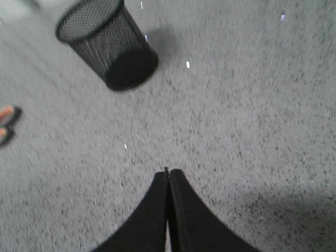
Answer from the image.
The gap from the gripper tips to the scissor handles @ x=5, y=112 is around 39.9 centimetres.
